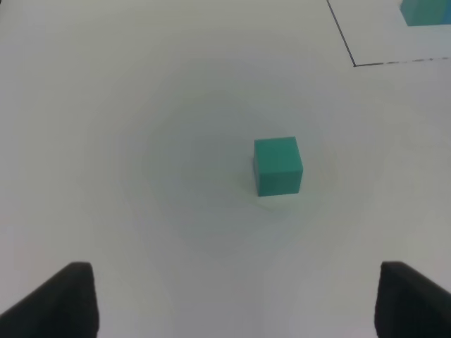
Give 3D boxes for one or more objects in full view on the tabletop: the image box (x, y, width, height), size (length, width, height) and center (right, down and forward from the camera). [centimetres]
1. green cube: [254, 137, 49, 59], [4.3, 4.1, 4.2], [4.8, 0.0, 41.7] cm

